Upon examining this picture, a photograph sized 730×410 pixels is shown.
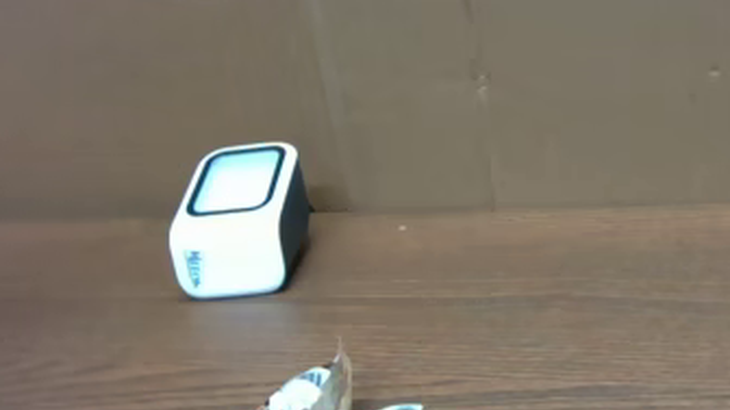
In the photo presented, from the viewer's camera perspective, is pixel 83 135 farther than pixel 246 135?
Yes

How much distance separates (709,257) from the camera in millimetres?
484

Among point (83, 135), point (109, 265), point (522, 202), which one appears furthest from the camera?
point (83, 135)

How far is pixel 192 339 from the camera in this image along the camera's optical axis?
53.3 centimetres

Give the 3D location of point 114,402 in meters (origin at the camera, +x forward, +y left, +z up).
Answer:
(0.478, 0.158, -0.127)

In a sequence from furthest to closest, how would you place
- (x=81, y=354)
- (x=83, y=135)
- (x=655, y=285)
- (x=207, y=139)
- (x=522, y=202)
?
(x=83, y=135), (x=207, y=139), (x=522, y=202), (x=81, y=354), (x=655, y=285)

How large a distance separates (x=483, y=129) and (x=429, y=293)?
175 millimetres

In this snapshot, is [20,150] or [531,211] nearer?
[531,211]

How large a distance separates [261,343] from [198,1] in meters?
0.342

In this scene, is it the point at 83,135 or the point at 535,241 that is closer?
the point at 535,241

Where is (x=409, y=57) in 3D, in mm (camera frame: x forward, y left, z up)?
(620, -41, 128)

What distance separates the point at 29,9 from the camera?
767 millimetres

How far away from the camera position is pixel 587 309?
456mm

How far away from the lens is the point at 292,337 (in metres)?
0.506

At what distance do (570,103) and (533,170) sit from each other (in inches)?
2.78

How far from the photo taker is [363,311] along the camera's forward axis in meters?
0.517

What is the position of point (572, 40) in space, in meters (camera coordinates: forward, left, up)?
(0.557, -0.168, 0.134)

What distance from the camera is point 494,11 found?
22.61 inches

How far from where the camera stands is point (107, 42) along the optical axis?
74.4 cm

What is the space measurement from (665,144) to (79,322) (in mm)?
496

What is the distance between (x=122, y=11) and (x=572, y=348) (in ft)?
1.762

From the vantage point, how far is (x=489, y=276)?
0.526 meters

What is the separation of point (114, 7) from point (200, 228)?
0.278 metres
